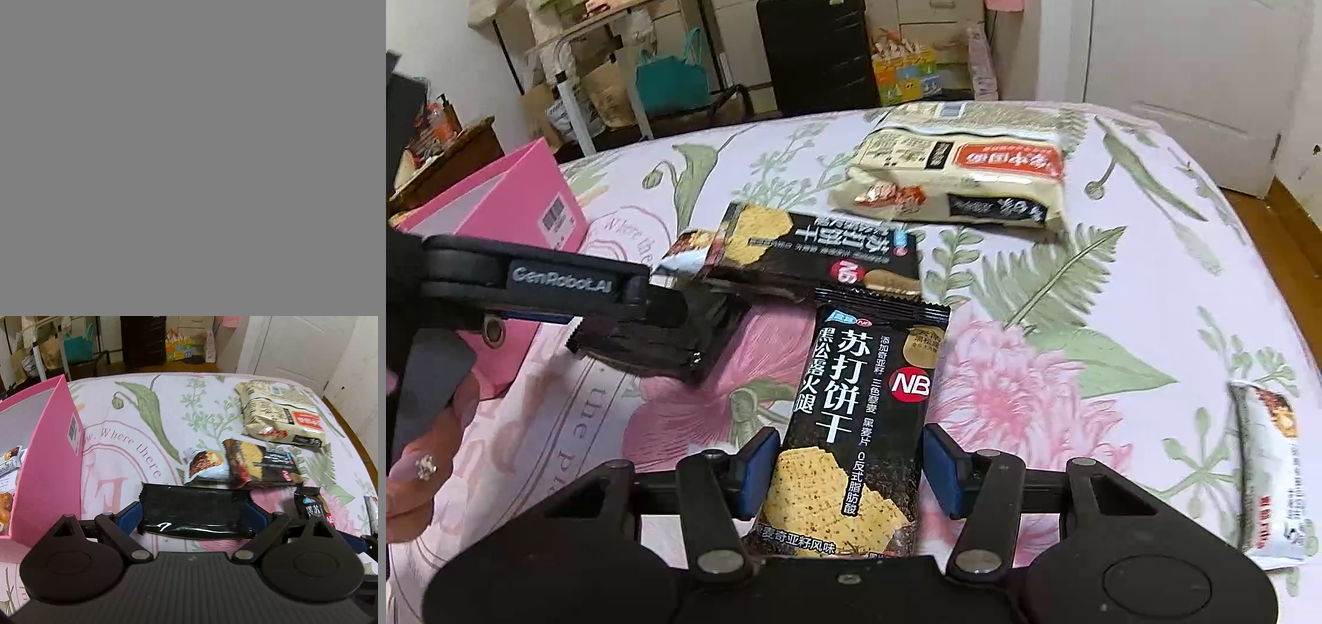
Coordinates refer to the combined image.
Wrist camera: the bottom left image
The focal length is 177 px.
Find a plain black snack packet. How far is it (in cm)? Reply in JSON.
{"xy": [195, 510], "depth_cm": 17.3}
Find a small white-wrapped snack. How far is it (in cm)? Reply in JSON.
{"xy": [206, 465], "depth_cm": 18.8}
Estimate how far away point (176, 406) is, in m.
0.298
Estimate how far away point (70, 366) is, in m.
0.975
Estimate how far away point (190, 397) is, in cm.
31.8
